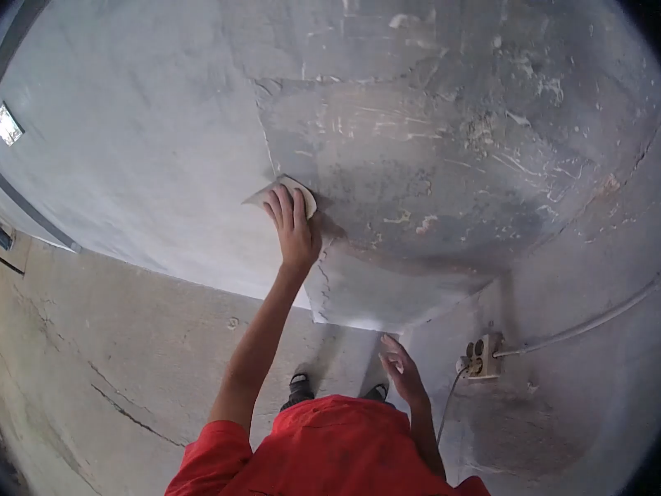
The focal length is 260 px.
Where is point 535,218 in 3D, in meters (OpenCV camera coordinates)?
(0.339, -0.048, 0.316)

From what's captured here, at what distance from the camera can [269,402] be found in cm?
122.1

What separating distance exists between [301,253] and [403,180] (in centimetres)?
21.0

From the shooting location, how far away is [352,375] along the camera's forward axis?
129.3cm

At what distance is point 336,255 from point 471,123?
16.13 inches

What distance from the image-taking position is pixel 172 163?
45.8 cm

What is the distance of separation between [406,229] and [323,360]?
3.745 ft

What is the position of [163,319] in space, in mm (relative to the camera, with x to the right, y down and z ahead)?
(-1137, 497, 1423)

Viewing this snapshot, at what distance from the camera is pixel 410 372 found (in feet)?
1.46

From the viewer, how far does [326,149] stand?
11.80 inches

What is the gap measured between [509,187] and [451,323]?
23.51 inches

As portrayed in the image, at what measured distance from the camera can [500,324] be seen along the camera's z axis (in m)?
0.48

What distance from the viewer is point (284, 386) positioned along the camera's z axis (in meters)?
1.27

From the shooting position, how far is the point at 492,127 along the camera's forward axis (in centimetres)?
21.5

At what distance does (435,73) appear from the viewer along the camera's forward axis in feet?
0.51

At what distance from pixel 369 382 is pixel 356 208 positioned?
4.013 feet

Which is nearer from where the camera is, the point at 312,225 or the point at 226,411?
the point at 226,411

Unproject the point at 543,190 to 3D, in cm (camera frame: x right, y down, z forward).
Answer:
(30.6, -8.2, 26.0)

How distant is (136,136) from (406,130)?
0.52 metres
